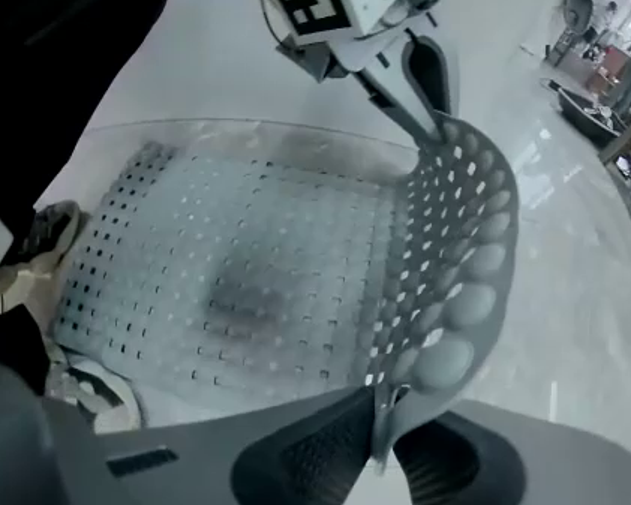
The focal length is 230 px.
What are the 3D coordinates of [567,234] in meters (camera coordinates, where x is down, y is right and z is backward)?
(-0.053, 0.506, -0.279)

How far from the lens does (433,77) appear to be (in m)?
0.155

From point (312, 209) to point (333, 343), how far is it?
18.8 cm

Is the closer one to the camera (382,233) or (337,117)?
(382,233)

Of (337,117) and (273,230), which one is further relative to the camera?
(337,117)

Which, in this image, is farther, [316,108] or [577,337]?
[316,108]

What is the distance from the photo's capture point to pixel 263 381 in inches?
9.40

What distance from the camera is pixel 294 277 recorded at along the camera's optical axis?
0.287 m

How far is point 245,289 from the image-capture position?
28.5cm

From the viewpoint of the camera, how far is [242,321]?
0.269 meters

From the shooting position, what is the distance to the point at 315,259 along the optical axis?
296 millimetres

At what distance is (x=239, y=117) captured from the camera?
0.418 metres

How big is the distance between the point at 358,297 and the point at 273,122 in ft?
1.179

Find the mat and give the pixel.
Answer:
(445, 277)

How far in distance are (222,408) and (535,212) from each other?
0.607 metres

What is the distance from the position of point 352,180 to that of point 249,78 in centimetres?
30.9

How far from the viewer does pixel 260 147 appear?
1.279ft

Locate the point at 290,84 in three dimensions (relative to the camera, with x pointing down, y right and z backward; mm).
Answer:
(-334, -68, -416)
